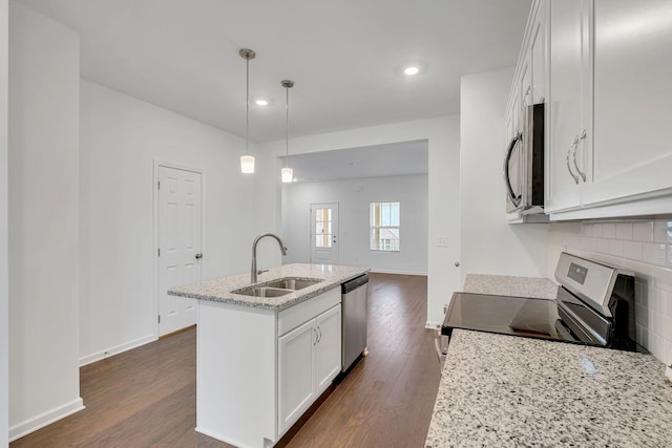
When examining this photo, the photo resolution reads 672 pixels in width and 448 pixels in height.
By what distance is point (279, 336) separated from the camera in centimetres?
172

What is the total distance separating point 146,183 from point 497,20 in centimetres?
355

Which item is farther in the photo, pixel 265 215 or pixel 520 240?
pixel 265 215

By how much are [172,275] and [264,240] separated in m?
1.52

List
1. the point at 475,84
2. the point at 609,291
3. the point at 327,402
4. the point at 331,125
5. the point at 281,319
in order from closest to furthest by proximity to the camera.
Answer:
the point at 609,291 < the point at 281,319 < the point at 327,402 < the point at 475,84 < the point at 331,125

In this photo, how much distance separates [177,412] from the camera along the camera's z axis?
2.12 m

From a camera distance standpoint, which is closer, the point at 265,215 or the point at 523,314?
the point at 523,314

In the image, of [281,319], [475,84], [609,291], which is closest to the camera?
[609,291]

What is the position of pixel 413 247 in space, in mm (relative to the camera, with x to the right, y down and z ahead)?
(1984, 594, 7766)

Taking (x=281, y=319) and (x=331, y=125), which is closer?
(x=281, y=319)

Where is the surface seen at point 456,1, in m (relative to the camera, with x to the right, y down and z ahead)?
(0.73, -1.35, 1.83)

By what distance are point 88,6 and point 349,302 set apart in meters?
2.74

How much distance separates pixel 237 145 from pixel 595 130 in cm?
455

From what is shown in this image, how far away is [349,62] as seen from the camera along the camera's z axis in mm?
2516

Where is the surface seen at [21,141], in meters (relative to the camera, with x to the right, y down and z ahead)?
(-1.98, -0.52, 1.90)

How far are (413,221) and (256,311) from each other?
6.52 meters

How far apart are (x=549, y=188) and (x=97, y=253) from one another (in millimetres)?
3594

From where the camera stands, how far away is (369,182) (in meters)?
8.26

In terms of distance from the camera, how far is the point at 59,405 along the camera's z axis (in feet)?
6.79

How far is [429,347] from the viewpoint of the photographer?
10.5ft

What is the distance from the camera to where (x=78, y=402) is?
2158 mm

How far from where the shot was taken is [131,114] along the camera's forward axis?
3199 millimetres

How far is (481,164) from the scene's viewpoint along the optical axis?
103 inches
